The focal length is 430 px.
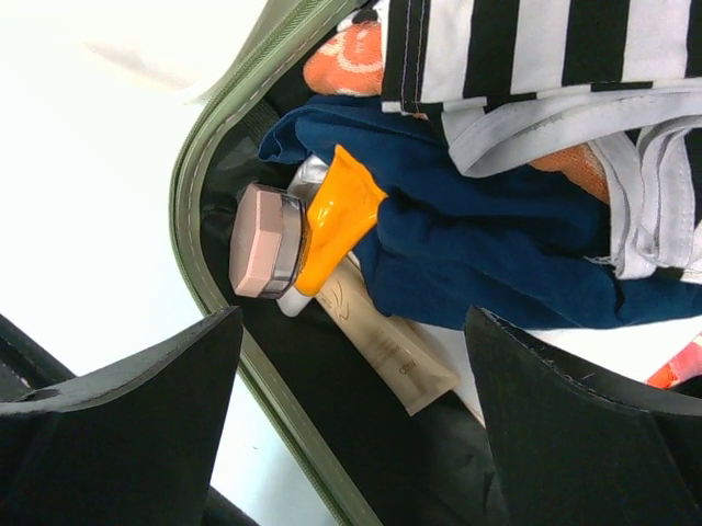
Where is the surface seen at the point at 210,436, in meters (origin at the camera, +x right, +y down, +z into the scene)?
(-0.040, 0.047, 0.117)

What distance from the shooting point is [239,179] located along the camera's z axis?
0.891ft

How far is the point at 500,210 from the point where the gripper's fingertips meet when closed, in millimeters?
87

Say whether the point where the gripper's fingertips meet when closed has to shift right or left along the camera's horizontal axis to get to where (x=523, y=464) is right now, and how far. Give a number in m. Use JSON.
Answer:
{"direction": "right", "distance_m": 0.040}

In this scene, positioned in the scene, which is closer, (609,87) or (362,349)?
(609,87)

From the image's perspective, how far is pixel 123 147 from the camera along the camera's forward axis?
15.76 inches

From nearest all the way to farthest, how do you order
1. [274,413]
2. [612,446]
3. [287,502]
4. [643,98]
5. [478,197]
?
[612,446] < [643,98] < [478,197] < [274,413] < [287,502]

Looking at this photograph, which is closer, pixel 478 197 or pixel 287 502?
pixel 478 197

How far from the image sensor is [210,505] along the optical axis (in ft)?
1.240

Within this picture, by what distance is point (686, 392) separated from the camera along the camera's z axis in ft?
0.775

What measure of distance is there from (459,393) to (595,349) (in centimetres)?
8.2

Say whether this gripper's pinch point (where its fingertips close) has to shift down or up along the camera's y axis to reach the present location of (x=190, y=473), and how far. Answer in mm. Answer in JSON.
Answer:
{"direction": "down", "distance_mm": 34}

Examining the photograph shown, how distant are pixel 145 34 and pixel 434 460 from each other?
0.432 meters

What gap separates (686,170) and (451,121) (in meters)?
0.091

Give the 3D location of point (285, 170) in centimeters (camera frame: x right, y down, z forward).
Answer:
(-4.5, -6.2, 27.7)

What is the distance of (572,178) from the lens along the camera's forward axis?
0.179 meters

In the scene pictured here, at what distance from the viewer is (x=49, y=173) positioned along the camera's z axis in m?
0.429

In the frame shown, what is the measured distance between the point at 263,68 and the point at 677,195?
0.201m

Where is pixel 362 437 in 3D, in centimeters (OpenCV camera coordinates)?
(0.4, 10.3, 25.5)

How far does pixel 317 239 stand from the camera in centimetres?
24.6

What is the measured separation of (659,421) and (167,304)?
15.51 inches

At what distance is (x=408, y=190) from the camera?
0.202m

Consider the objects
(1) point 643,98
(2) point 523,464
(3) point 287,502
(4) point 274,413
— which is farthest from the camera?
(3) point 287,502

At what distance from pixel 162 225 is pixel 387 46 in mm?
281

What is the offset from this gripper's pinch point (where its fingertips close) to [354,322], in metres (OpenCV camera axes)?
(0.000, 0.021, 0.132)

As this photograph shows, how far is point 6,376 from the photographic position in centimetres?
44.5
